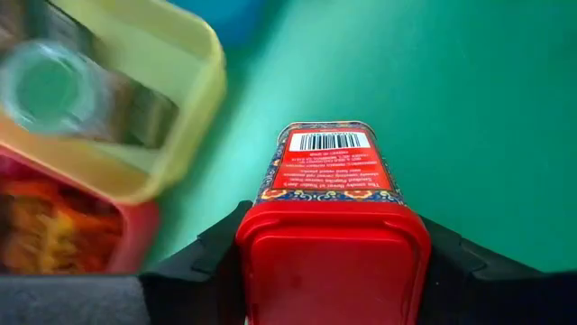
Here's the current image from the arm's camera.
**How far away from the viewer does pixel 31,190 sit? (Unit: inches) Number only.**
7

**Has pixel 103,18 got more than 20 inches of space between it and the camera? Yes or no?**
no

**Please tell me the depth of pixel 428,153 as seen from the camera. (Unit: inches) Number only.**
10

